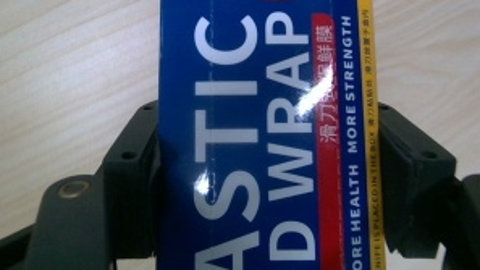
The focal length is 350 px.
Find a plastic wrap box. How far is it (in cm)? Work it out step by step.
Position in the image: (265, 151)
Edge pixels: (159, 101), (377, 101)
Size in the image = 377 - 159 = 218 px
True size: about 5.3 cm
Distance = focal length * true size / size in the image = 350 * 5.3 / 218 = 8.5 cm
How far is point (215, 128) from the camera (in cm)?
8.3
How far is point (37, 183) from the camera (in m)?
0.184
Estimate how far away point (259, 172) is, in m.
0.082
